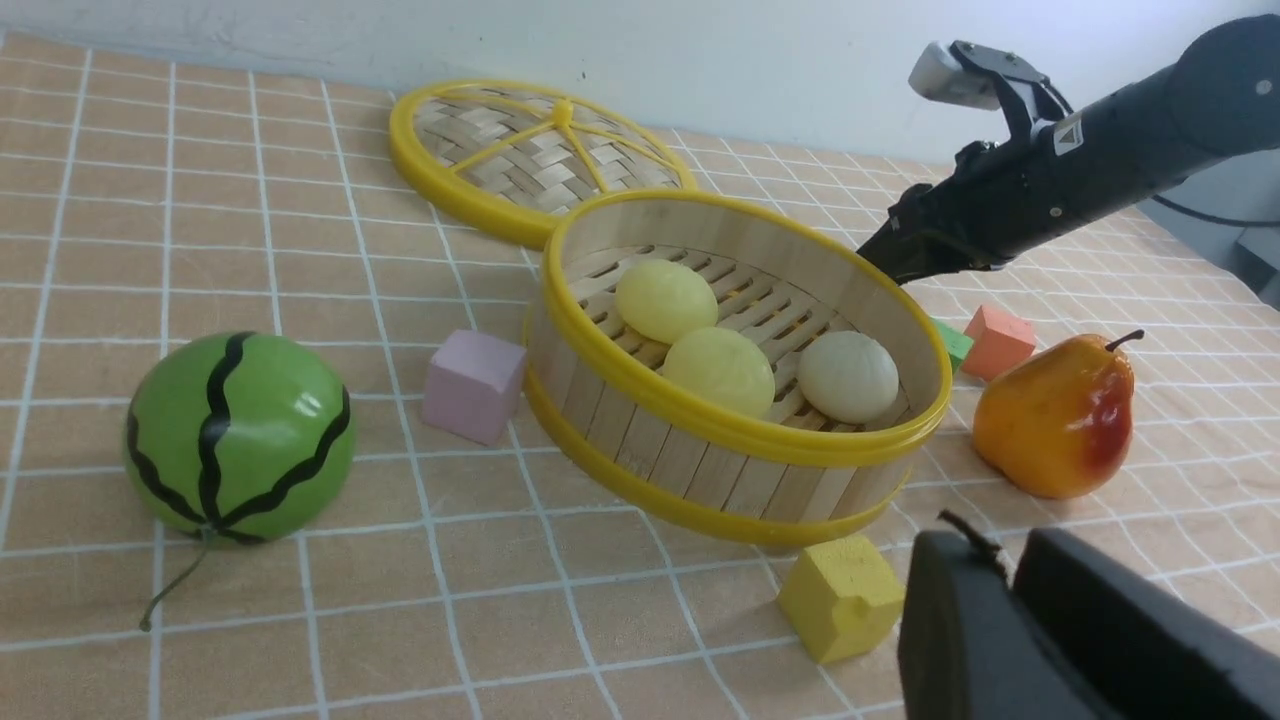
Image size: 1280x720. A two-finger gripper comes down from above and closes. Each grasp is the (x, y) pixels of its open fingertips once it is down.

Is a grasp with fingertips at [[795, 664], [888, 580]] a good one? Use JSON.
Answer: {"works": true}

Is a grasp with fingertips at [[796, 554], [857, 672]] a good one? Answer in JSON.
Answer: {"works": true}

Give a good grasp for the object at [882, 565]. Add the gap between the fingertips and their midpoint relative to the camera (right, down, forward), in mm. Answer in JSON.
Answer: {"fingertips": [[761, 616], [897, 596]], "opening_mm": 72, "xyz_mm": [79, 100, 384]}

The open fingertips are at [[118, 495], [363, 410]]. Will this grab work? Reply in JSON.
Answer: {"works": true}

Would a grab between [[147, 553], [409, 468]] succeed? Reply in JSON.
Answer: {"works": false, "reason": "slips"}

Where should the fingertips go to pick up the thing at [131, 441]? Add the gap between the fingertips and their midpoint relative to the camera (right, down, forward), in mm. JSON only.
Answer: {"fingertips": [[95, 442], [379, 443]], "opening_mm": 90, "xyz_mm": [-139, 25, 316]}

